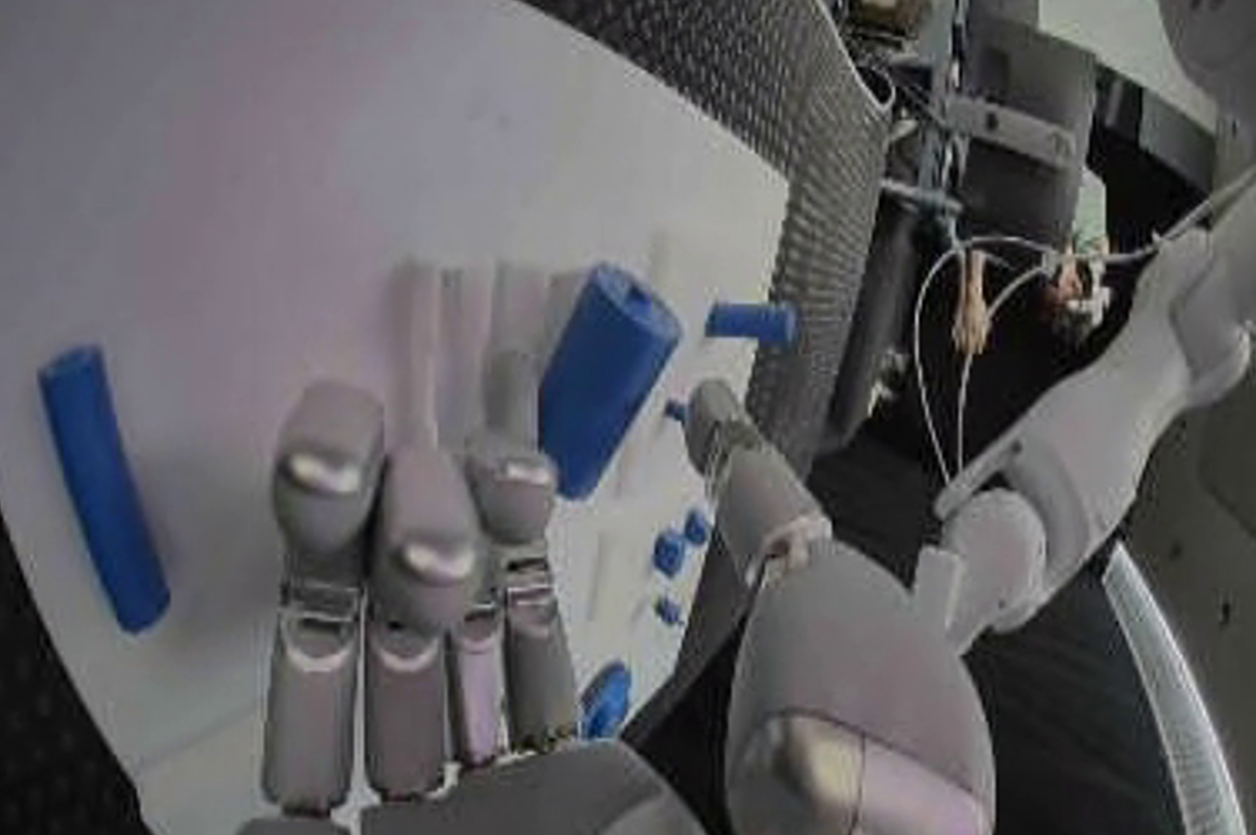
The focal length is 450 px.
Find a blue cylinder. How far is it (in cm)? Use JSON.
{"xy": [609, 375], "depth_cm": 14.3}
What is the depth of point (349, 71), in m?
0.08
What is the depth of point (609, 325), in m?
0.14
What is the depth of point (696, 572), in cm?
39.3
